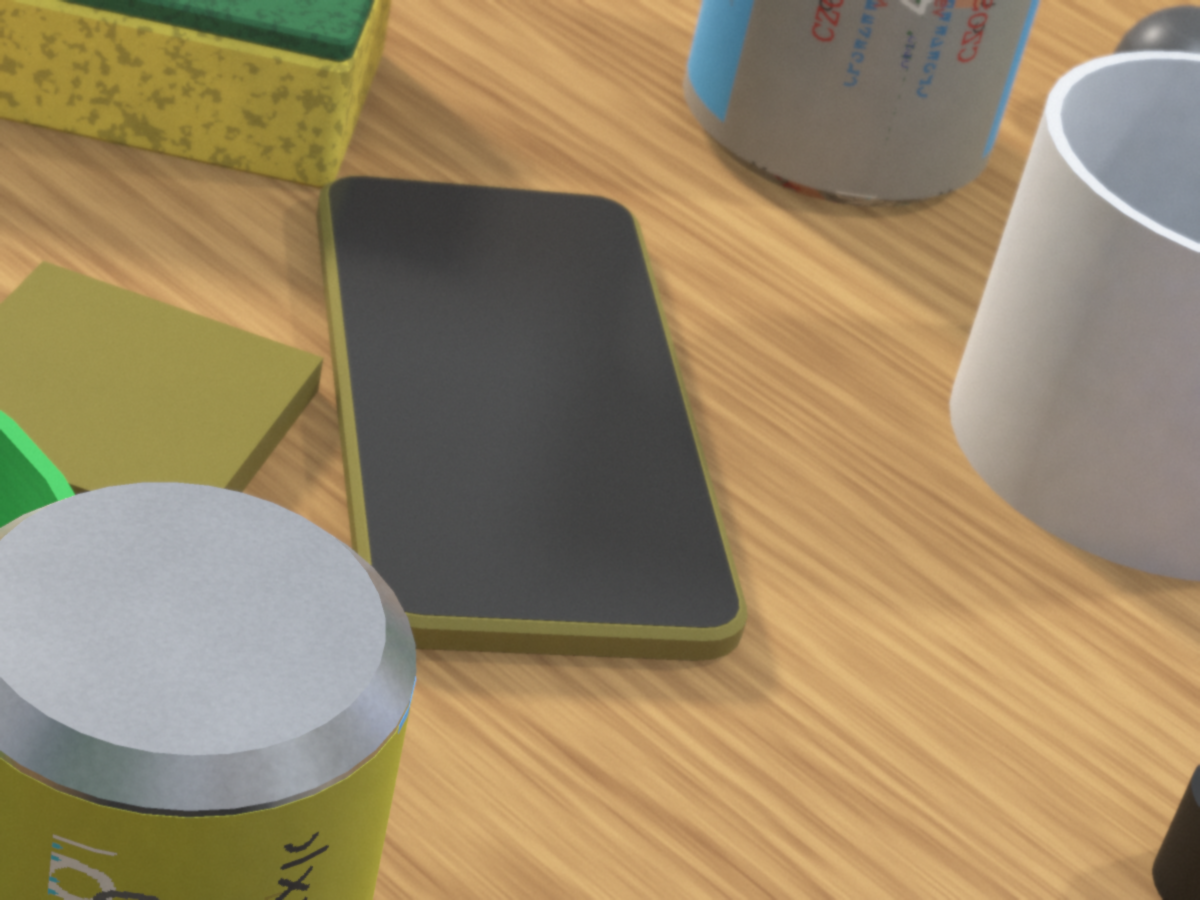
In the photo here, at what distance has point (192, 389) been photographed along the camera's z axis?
1.746ft

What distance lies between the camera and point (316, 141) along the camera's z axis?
1.990 feet

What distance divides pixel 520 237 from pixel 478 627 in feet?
0.440

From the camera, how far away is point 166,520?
30.3 cm

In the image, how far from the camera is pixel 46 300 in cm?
54.7

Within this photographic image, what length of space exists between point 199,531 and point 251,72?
1.022 ft

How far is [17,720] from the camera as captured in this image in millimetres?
276

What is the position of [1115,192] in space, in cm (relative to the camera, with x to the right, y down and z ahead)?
(11.6, -5.8, 60.0)

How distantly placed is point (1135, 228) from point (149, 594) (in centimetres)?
28.2

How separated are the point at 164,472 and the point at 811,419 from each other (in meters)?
0.148

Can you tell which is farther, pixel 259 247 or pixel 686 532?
pixel 259 247

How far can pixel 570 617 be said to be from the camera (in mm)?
499

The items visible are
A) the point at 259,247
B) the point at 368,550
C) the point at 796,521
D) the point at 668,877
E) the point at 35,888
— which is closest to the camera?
the point at 35,888

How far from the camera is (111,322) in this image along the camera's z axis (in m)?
0.545

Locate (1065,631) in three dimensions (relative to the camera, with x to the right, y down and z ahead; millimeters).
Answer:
(94, 37, 537)

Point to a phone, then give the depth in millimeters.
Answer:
(520, 424), 544 millimeters

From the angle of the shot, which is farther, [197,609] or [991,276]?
[991,276]

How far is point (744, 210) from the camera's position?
0.644 meters
